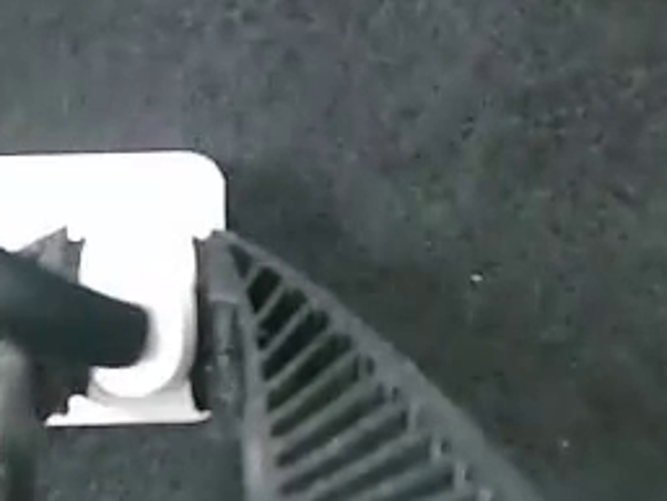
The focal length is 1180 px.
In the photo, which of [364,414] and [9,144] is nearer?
[364,414]

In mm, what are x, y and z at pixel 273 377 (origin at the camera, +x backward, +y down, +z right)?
(-109, 11, -5)

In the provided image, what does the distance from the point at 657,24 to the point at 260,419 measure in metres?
0.072

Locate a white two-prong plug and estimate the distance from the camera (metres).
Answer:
(141, 201), 0.135 metres

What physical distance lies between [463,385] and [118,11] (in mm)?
61

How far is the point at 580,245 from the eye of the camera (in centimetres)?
14.2

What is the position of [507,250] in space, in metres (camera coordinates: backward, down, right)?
(-0.142, 0.000, 0.020)

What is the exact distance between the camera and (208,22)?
14.2 centimetres

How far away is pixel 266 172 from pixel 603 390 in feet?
0.150

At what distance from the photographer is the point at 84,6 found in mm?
142

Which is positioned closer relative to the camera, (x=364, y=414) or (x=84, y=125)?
(x=364, y=414)

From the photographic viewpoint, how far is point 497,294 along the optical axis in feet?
0.464

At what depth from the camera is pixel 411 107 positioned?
0.466 feet

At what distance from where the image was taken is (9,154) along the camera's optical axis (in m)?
0.142

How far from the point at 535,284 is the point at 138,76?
0.175ft

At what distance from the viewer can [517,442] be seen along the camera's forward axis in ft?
0.463

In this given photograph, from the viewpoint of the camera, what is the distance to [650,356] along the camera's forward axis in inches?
5.56
